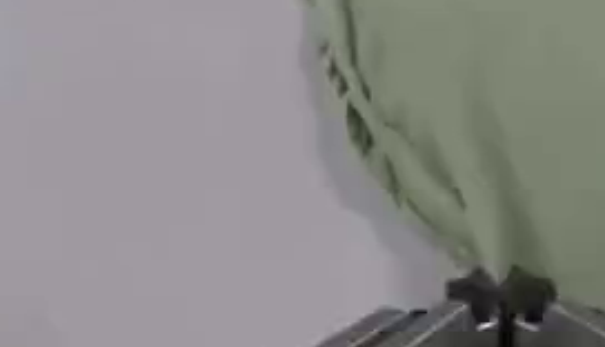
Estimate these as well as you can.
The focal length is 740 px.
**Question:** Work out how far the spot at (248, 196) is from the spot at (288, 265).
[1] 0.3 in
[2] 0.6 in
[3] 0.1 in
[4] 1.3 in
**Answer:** [4] 1.3 in

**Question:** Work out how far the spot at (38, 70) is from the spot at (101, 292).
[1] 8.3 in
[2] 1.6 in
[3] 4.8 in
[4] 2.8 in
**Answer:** [3] 4.8 in

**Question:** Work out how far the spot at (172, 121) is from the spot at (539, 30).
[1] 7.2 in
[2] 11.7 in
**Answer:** [1] 7.2 in

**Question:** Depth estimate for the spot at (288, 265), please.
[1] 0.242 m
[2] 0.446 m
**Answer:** [1] 0.242 m

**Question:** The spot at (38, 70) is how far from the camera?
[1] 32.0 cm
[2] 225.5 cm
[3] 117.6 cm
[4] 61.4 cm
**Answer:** [1] 32.0 cm

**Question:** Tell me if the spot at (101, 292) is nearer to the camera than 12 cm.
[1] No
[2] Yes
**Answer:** [1] No

